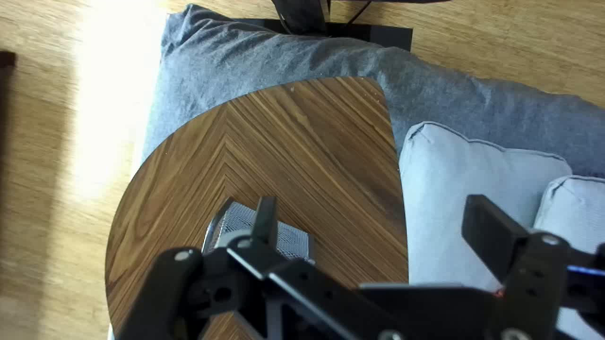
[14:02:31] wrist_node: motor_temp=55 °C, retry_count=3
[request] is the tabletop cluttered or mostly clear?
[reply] mostly clear
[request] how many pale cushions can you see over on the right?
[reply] there are two pale cushions on the right.
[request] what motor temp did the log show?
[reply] the log showed a motor temp of 55 °C.
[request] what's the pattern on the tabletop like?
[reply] it has dark and light brown wood grain that meets in v shapes.
[request] Work out how far the spot at [296, 242] is from the camera's viewpoint. I need it in meters. Tell me briefly.
[reply] Depth: 0.39 metres.
